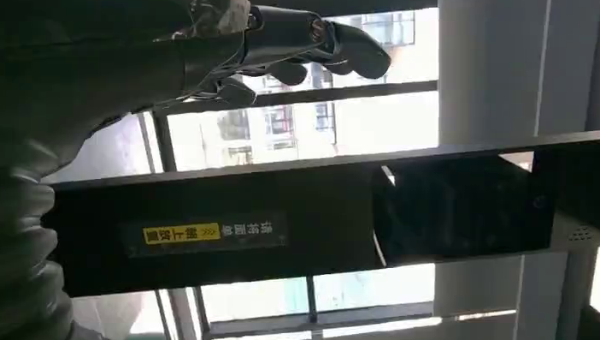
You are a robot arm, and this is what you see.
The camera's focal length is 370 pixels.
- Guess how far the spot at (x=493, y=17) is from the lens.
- 76.9 inches
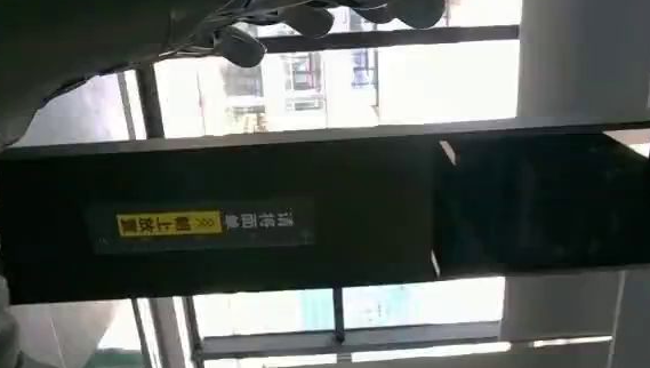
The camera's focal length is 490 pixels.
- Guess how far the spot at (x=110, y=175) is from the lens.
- 16.9 inches
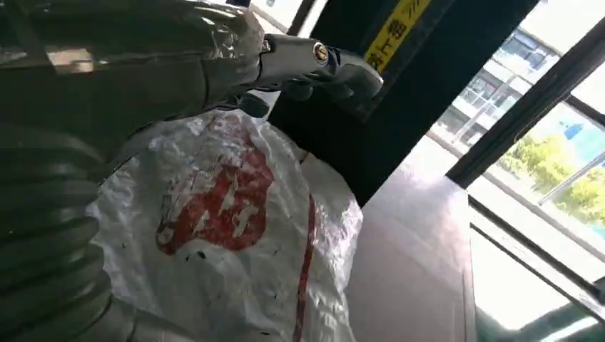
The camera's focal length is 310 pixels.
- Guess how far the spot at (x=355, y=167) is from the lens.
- 11.7 inches
